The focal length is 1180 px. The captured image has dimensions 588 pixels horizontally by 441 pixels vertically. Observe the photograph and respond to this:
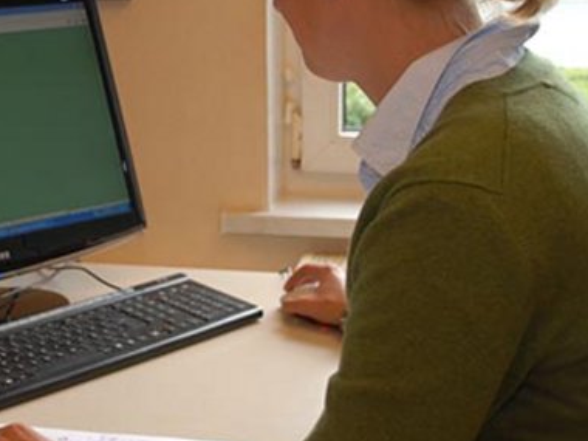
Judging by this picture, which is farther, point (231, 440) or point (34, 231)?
point (34, 231)

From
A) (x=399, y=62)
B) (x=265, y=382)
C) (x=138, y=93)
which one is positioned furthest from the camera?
(x=138, y=93)

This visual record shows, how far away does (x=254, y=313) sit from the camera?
5.13 feet

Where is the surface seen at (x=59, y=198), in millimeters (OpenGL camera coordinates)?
(-317, 29, -1573)

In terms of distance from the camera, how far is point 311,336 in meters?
1.52

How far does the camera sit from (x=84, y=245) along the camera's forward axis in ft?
5.22

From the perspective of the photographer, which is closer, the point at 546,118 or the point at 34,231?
the point at 546,118

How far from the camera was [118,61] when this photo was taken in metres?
2.29

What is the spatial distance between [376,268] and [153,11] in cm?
143

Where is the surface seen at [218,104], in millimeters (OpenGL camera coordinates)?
(-145, 224, -2271)

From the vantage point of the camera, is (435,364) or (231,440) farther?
(231,440)

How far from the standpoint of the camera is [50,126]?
5.11 feet

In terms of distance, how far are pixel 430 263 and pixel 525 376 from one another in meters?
0.15

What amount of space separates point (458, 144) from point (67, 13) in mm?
798

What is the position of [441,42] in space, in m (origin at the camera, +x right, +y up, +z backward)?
(0.14, 0.17, -1.12)

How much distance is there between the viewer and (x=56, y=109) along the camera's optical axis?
1.56 meters

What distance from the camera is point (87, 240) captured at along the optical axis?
5.23 ft

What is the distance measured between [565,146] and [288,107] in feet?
4.68

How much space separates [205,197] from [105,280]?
0.61m

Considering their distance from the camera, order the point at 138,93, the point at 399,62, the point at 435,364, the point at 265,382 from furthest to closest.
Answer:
the point at 138,93 > the point at 265,382 > the point at 399,62 > the point at 435,364

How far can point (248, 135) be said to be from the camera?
7.46 feet

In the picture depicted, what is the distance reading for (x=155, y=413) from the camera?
1.27 meters

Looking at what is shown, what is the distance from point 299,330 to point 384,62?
0.50m
